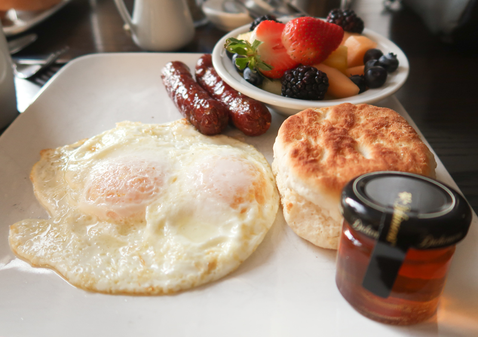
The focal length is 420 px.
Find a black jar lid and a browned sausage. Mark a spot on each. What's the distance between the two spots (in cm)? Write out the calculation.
Black jar lid: pixel (401, 220), depth ≈ 14.3 cm
Browned sausage: pixel (233, 100), depth ≈ 26.0 cm
Offset in the image plane ≈ 8.3 cm
Depth offset = 26.0 − 14.3 = 11.7 cm
Straight-line distance = √(offset in the image plane² + depth offset²) = √(8.3² + 11.7²) = 14.3 cm
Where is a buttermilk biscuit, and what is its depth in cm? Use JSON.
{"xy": [339, 161], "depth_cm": 18.9}
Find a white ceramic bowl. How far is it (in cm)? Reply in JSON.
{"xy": [300, 103], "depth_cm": 23.6}
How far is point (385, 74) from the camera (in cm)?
24.6
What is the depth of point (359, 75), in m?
0.257
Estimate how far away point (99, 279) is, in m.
0.183
